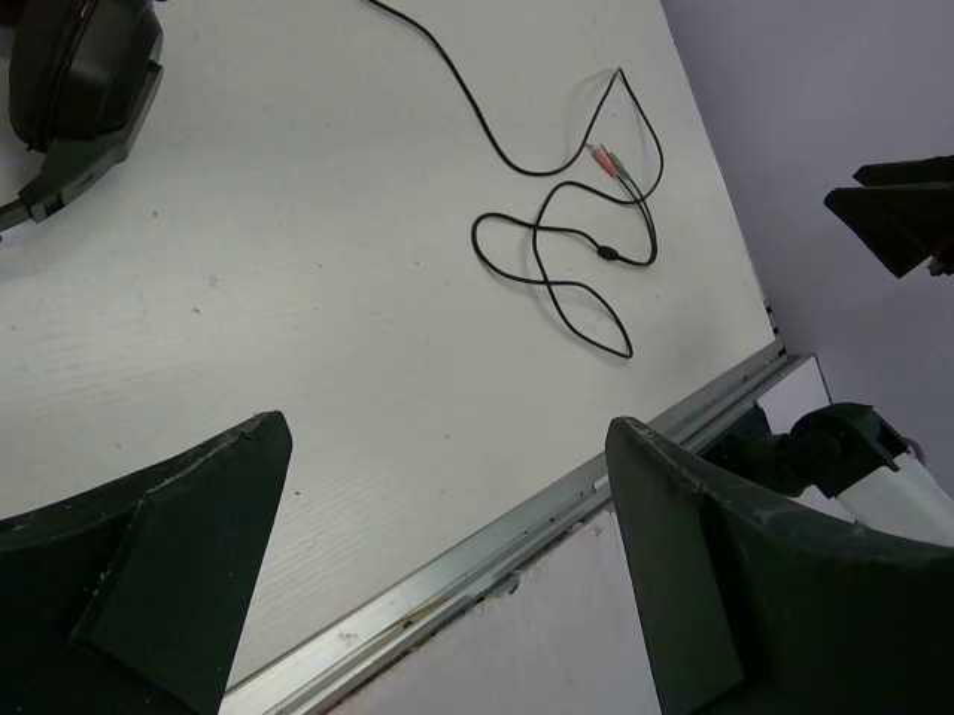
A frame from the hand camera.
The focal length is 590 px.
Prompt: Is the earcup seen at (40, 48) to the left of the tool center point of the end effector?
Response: yes

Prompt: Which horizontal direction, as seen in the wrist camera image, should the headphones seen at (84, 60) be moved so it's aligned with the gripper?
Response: right

